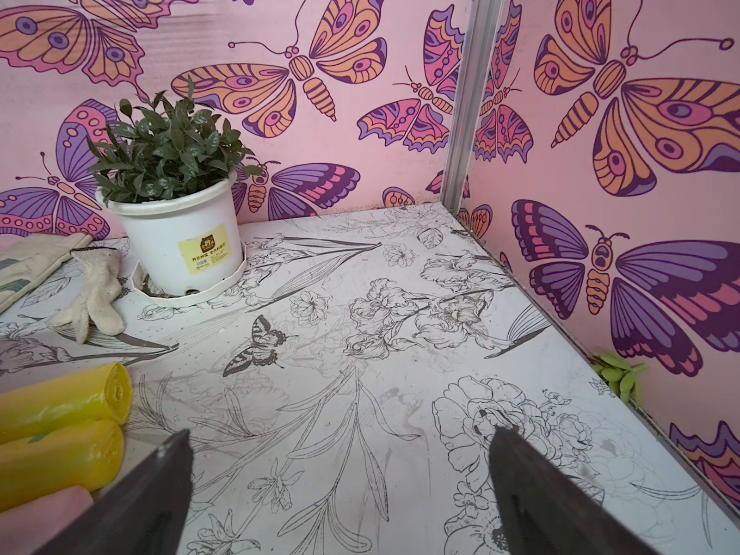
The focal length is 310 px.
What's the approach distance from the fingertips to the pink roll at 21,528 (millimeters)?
50 millimeters.

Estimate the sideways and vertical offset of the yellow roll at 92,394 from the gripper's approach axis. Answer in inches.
Left 8.8 inches, down 5.0 inches.

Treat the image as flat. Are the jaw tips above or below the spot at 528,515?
Above.

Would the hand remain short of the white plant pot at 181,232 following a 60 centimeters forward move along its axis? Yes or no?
No.

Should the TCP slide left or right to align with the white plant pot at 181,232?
Left.

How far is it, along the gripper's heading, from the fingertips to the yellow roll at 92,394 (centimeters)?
13.9 centimeters.

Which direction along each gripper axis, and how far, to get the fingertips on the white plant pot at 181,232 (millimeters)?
Left 200 millimeters, down 41 millimeters, forward 299 millimeters.

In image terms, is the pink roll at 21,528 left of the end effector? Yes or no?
Yes.

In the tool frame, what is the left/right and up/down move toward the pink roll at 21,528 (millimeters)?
Left 213 millimeters, down 146 millimeters.

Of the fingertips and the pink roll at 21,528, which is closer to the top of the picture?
The fingertips.

